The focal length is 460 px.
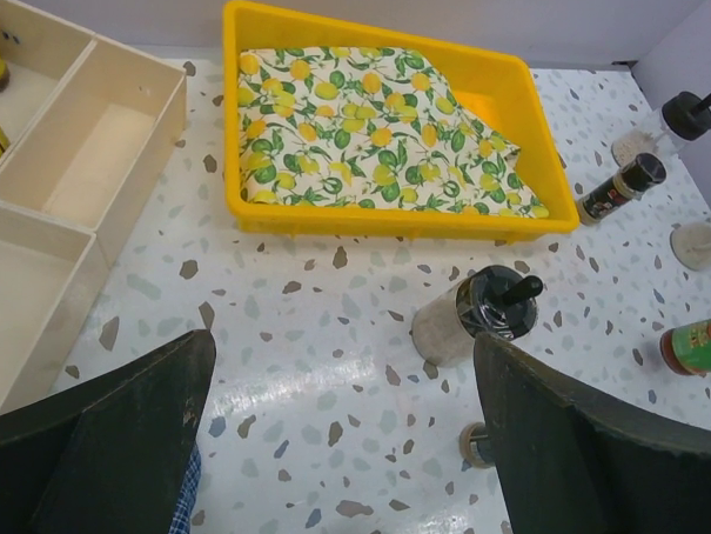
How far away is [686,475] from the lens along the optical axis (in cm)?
5.0

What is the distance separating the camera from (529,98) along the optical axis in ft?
1.83

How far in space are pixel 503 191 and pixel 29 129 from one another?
44.6cm

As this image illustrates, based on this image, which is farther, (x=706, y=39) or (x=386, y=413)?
(x=706, y=39)

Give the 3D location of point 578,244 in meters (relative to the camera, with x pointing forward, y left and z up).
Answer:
(0.567, -0.281, 0.029)

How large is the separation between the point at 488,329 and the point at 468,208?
189 mm

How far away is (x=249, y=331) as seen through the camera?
39.9 cm

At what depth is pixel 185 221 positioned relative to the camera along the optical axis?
0.42 m

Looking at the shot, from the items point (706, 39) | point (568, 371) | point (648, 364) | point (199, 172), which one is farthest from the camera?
point (706, 39)

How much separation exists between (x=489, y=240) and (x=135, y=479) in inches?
18.71

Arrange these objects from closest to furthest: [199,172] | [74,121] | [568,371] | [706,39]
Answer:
[74,121] → [199,172] → [568,371] → [706,39]

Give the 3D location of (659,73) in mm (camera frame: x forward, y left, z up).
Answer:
(783, -537, 341)

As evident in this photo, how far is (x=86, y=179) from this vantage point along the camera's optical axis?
0.40 m

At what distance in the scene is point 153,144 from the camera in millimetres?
374

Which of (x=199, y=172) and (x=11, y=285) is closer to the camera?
(x=11, y=285)

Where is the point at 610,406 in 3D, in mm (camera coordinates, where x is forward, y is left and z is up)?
(85, -48, -26)

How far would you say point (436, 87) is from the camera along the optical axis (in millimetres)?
491

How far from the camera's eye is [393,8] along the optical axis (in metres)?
0.55

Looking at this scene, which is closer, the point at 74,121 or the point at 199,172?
the point at 74,121

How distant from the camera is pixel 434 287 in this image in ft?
1.56

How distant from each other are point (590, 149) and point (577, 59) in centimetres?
20.3

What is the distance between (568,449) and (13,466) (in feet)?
0.28

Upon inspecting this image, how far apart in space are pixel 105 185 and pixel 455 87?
1.412 ft
